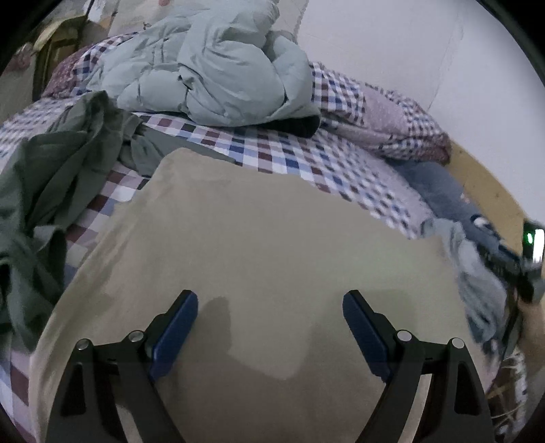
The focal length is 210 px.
**Estimate the camera's range to point (225, 363). Tell me briefly.**
It's roughly 10.4 cm from the lens.

**In three-dimensional space, how far apart are point (328, 210) and point (328, 248)? Tell me briefly.**
Roughly 7.7 cm.

**Which is farther out, point (336, 289) or point (328, 248)? Tell me briefly.**
Probably point (328, 248).

**Need to know the nearer one: point (283, 116) or point (126, 188). Tell me briefly.**
Point (126, 188) is closer.

**Which lies at a shorter distance from the camera: point (328, 210) or point (302, 227)? Tell me briefly.**
Point (302, 227).

